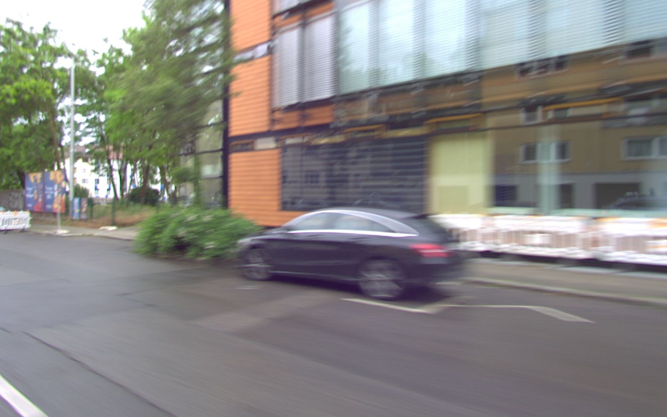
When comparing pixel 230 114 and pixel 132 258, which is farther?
pixel 230 114

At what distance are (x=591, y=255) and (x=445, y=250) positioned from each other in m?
4.63

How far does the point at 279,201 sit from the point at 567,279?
874cm

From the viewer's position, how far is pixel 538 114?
32.4 feet

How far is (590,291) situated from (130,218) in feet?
76.9

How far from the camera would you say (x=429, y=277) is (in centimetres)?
626

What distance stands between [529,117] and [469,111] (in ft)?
4.43

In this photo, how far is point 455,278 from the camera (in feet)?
21.2

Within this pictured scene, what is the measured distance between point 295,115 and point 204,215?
510 centimetres

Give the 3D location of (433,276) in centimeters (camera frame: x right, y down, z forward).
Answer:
(141, 94, 633)

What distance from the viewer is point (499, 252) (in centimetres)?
1040

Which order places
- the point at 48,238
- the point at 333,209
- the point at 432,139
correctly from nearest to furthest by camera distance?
the point at 432,139, the point at 333,209, the point at 48,238

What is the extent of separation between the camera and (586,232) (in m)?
9.29

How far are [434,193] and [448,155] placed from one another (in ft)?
3.48

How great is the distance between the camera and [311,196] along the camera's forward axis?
13.9m

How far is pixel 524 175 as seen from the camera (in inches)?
408

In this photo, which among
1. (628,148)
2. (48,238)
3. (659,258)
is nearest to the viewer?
(659,258)

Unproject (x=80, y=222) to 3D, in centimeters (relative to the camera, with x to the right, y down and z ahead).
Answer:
(-1593, 90, 2593)

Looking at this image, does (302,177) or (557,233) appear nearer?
(557,233)

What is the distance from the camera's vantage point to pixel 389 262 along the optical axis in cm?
653

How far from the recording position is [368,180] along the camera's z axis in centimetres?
1262

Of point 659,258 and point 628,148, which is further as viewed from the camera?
point 628,148

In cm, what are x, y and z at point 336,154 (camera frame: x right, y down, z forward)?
(9, -164, 1326)
